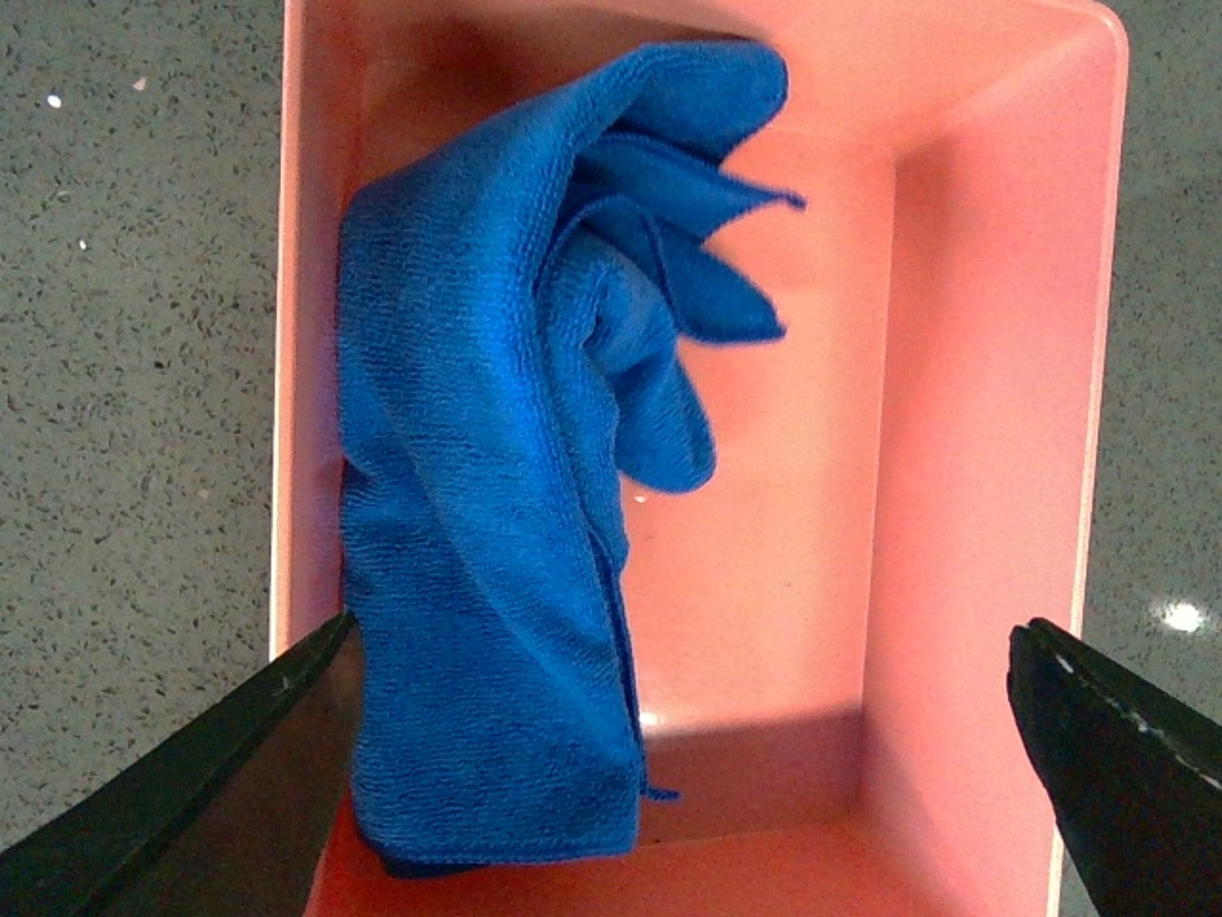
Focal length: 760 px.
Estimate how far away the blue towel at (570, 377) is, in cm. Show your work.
Real size ≈ 24.8 cm
Edge pixels: (570, 85), (570, 858)
Size in pixels = 858 - 85 = 773 px
Distance = focal length * real size / size in pixels = 760 * 24.8 / 773 = 24.4 cm
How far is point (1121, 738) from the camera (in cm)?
7.9
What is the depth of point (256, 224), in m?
0.28
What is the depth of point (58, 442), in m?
0.26
